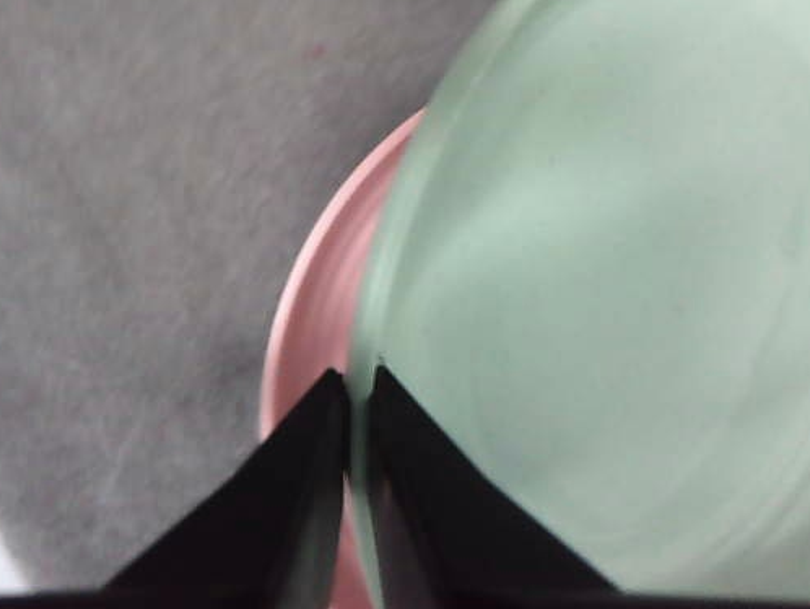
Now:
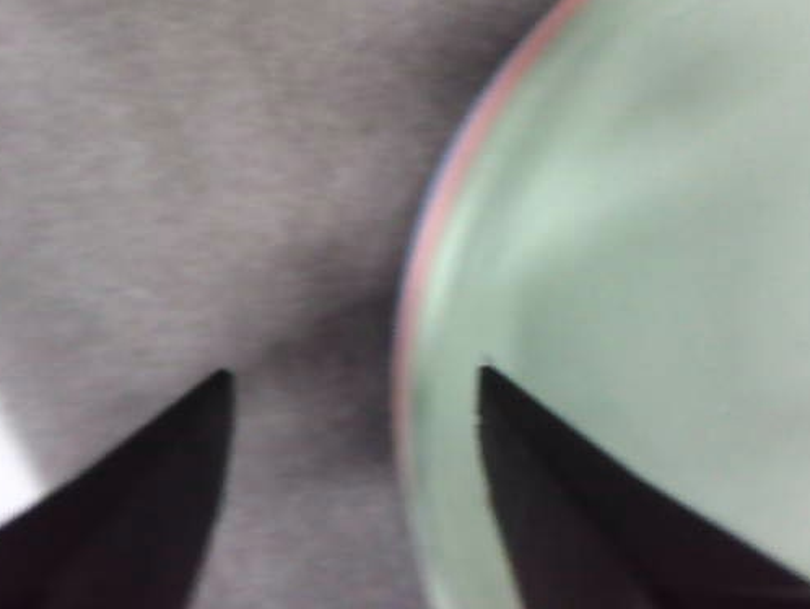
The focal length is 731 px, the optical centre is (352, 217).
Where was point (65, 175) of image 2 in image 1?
[18, 277]
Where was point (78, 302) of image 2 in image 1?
[27, 374]
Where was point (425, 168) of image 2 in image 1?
[295, 263]
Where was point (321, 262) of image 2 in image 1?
[217, 337]
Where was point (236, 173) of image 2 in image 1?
[150, 271]
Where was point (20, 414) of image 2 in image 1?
out of view
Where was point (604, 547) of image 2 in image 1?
on the gripper
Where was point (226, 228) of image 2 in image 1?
[143, 313]
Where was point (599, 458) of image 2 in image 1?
on the gripper
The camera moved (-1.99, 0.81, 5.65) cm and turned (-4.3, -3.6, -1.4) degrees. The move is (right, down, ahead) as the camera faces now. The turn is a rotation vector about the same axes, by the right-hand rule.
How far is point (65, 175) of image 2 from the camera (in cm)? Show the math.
In image 1: (18, 277)
Lens distortion: small
Without the rotation = (18, 277) rotated by (4.3, 3.6, 1.4) degrees = (72, 214)
Parallax in y = 214 - 175 = 39 px
Pixels from centre = 214 - 217 = -3 px
Depth = (focal length * move down - pixels from centre * move ahead) / parallax = (731 * 0.81 - (-3) * 5.65) / 39 = (592.11 - (-16.95)) / 39 = 609.06 / 39 = 15.6 cm
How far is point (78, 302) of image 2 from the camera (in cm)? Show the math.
In image 1: (27, 374)
Lens distortion: small
Without the rotation = (27, 374) rotated by (4.3, 3.6, 1.4) degrees = (81, 307)
Parallax in y = 307 - 302 = 5 px, too small to triangulate
Depth by eye ~ 16.2 cm
